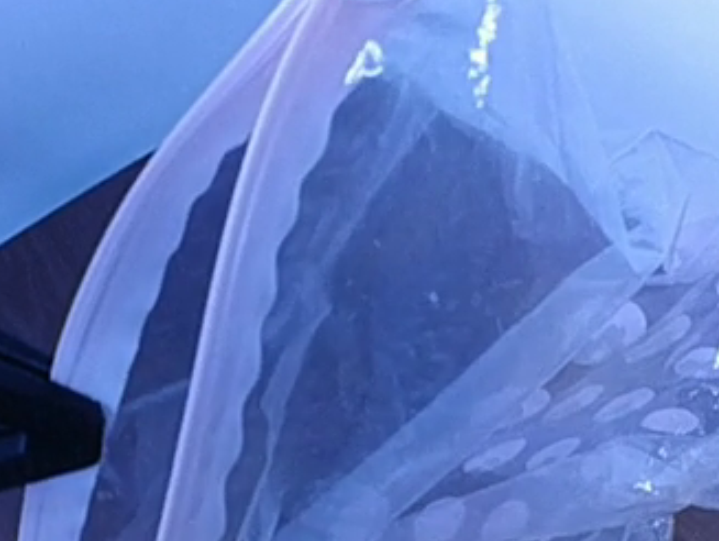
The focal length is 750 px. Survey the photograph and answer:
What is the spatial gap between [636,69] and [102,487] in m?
0.512

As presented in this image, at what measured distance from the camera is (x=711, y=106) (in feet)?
1.621

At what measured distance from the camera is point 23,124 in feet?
2.276

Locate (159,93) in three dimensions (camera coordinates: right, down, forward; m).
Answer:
(-0.214, -0.198, 0.786)

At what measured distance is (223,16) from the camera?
2.594 feet

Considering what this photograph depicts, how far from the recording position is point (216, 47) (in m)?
0.805

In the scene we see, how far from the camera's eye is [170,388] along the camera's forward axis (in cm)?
14.6

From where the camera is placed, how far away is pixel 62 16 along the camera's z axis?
0.668 metres

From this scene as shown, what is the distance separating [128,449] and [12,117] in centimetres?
64.0

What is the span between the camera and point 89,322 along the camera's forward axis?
0.437ft

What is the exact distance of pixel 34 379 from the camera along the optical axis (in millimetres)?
131

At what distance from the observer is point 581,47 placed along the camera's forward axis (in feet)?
1.871

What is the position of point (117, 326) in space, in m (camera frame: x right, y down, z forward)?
(-0.046, 0.010, 0.136)

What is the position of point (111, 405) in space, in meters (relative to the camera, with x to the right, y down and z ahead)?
(-0.050, 0.027, 0.142)
